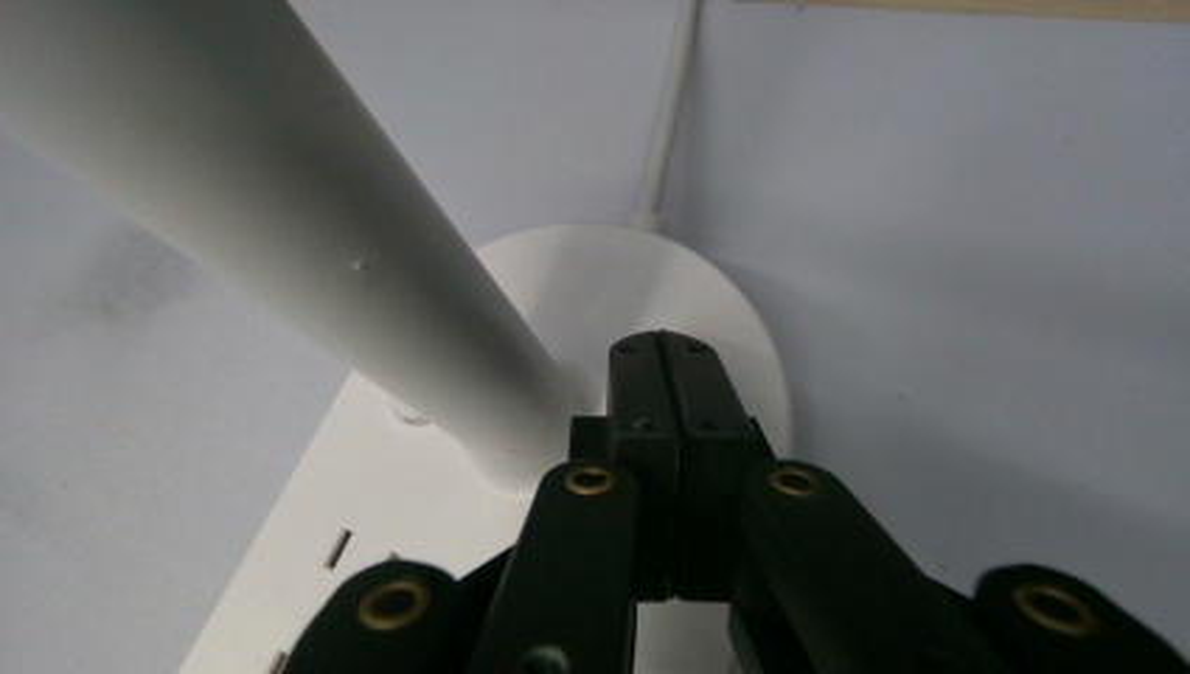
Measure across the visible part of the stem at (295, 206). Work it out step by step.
Actual size ~ 2.0 cm
Endpoints: (241, 284), (364, 109)
Size in pixels = sqrt((364 - 241)**2 + (284 - 109)**2) = 214 px
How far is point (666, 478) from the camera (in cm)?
7.2
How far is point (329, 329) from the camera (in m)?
0.066
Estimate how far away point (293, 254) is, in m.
0.056
